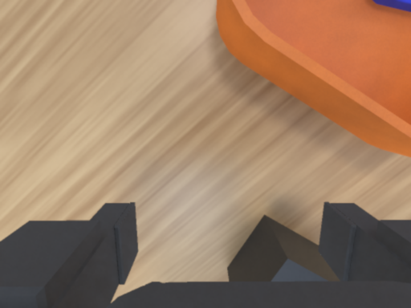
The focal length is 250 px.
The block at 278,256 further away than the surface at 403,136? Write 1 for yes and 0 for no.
1
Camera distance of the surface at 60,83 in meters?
0.141 metres.
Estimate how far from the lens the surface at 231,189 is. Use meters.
0.155 metres.
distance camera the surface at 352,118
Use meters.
0.116 metres.
